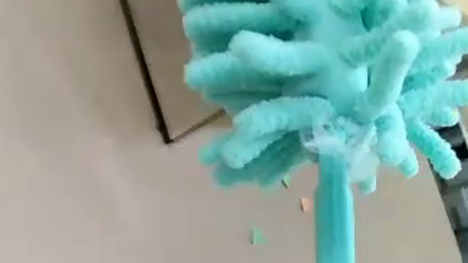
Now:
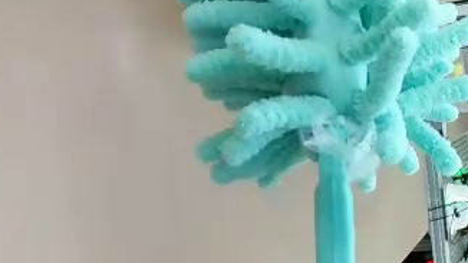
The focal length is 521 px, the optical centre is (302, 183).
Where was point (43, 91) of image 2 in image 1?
[36, 187]
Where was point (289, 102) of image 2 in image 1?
moved
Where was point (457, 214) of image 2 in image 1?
out of view
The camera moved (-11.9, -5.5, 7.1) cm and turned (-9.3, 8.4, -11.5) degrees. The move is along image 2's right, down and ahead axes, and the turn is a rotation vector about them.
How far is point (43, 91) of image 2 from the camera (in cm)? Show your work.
Match in image 1: (36, 187)
Lens distortion: too large to triangulate
Estimated depth ≈ 30.9 cm
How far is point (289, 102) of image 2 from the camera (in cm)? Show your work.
Match in image 1: it moved, so can't triangulate
Estimated depth ≈ 11.1 cm
